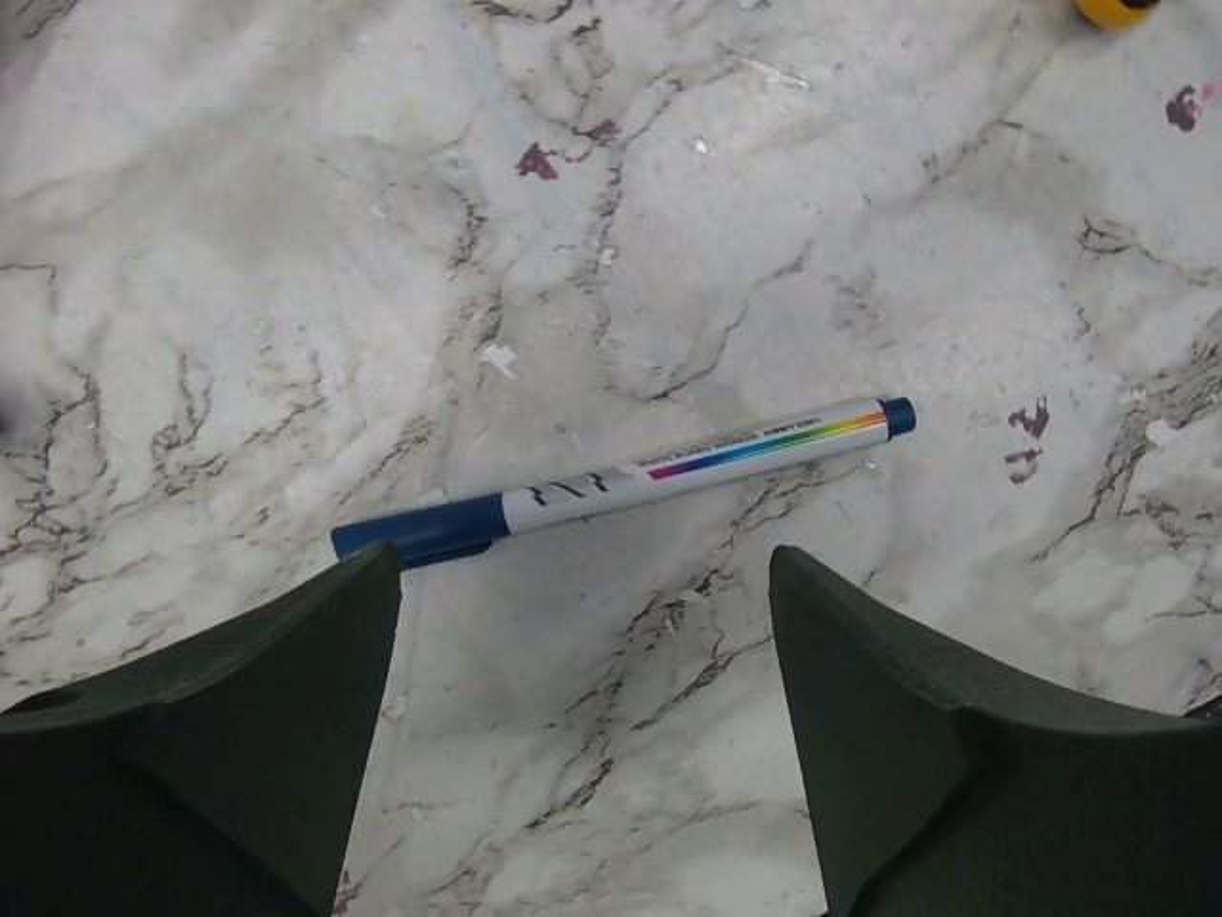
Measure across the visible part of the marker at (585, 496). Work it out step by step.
True size ≈ 14.6 cm
Opposite edges: (338, 557), (913, 416)
Size in the image = √((913 − 338)² + (557 − 416)²) = 592 px
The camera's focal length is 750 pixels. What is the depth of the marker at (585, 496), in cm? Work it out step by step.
Depth = focal length × true size / size in the image = 750 × 14.6 / 592 = 18.5 cm
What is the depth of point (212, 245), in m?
0.177
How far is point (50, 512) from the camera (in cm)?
18.6
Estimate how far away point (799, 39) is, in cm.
17.1
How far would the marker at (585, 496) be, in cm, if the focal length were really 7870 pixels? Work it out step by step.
Depth = focal length × true size / size in the image = 7870 × 14.6 / 592 = 194.1 cm
